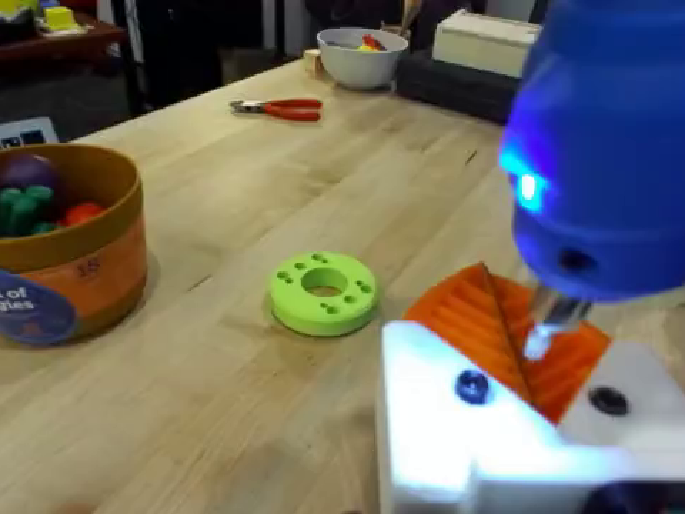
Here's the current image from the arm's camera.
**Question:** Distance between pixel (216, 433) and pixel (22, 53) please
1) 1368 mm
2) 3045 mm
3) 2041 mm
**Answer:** 1

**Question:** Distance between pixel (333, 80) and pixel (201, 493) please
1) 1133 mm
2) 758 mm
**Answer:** 2

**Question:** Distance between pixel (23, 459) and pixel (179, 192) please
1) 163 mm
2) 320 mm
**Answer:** 2

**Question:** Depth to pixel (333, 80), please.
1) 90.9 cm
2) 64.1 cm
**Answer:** 1

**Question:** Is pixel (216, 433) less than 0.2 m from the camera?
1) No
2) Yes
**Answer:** 1

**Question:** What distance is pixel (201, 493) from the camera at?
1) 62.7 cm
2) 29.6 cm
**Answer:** 2

